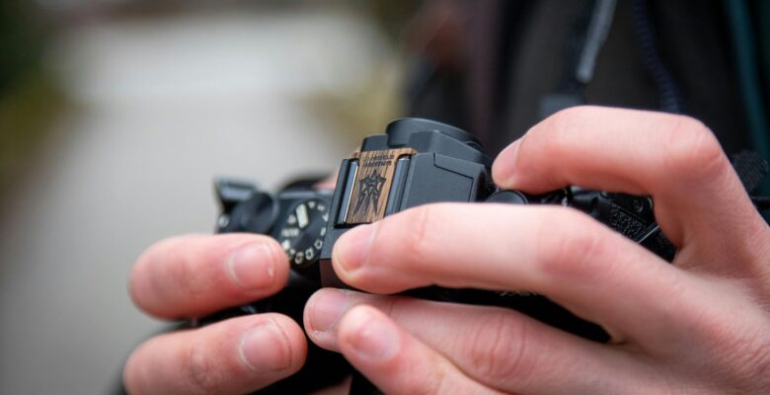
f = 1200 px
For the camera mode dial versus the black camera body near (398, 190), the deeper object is the camera mode dial.
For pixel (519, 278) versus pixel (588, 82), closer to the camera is pixel (519, 278).
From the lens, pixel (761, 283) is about 26.8 centimeters away.
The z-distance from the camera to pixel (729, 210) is 25.9 centimeters.
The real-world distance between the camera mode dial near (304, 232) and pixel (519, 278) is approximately 10.2 centimeters.
